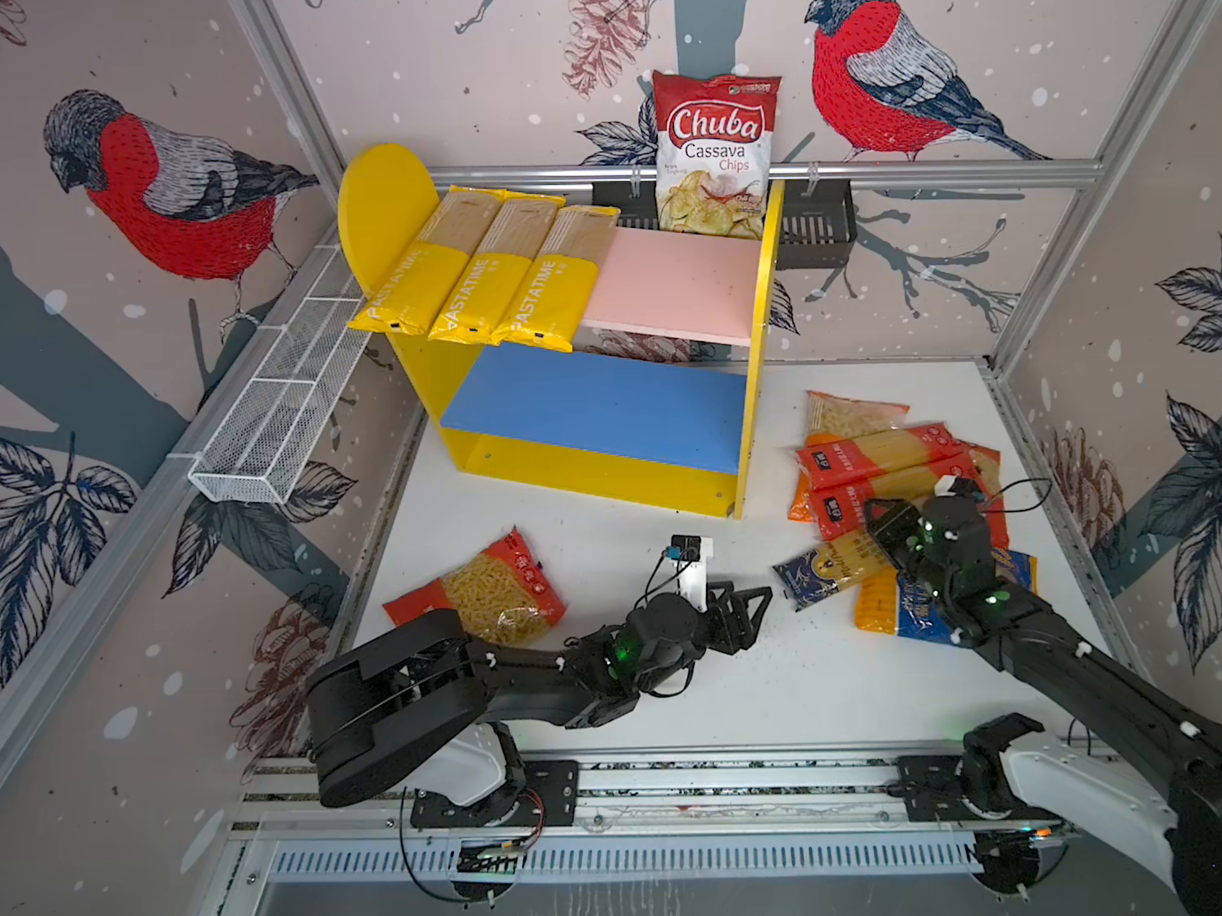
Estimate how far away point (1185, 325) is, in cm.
79.8
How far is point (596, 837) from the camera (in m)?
0.719
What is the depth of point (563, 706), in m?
0.577
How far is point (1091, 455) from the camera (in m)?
1.006
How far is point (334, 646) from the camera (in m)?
0.923
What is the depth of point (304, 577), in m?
0.884
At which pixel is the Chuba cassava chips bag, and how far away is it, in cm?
(714, 132), 85.8 cm
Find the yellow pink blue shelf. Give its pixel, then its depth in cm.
(656, 398), 98.7 cm
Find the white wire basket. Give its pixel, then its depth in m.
(254, 453), 0.707 m
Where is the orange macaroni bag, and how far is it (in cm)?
(829, 416), 108.7 cm
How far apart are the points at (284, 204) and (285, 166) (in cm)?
5.4
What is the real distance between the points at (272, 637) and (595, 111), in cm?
87.8
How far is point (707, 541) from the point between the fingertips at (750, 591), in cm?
11.8
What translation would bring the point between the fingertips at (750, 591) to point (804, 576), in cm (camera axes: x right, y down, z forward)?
9.1, 0.3, 9.0
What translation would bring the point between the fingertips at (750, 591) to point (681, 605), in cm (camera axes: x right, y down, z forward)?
-9.2, -3.2, -15.8
